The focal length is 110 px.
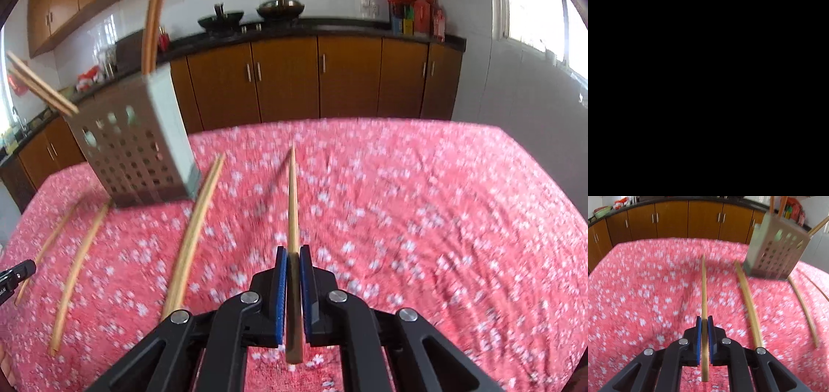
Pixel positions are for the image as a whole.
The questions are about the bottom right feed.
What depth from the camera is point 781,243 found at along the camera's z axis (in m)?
0.173

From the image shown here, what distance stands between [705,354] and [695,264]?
0.191 meters

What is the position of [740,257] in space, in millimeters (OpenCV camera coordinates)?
(90, -102, 293)

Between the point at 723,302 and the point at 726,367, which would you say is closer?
the point at 726,367

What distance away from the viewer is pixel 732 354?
6.5 cm

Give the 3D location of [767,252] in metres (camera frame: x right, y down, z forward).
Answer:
(0.119, -0.082, 0.193)

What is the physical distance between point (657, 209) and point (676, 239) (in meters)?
1.065

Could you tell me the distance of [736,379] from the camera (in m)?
0.045

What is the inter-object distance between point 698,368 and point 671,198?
138.5cm

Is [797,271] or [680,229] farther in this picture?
[680,229]

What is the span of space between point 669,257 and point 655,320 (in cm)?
16.9

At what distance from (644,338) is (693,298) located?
0.100m

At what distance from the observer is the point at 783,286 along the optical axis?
239 mm

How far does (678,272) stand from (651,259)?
0.093 m

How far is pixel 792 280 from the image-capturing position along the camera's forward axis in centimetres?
25.6

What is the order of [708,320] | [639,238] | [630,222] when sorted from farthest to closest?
1. [639,238]
2. [630,222]
3. [708,320]

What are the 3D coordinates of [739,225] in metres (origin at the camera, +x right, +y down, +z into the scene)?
(0.385, -0.828, 1.158)

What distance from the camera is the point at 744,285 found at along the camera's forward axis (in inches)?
8.46

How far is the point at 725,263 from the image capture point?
26.3 centimetres

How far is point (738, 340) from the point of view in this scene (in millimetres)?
145

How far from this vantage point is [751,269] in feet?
0.758

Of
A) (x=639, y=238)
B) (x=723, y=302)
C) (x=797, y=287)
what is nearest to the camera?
(x=723, y=302)

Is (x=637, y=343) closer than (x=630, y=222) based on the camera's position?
Yes
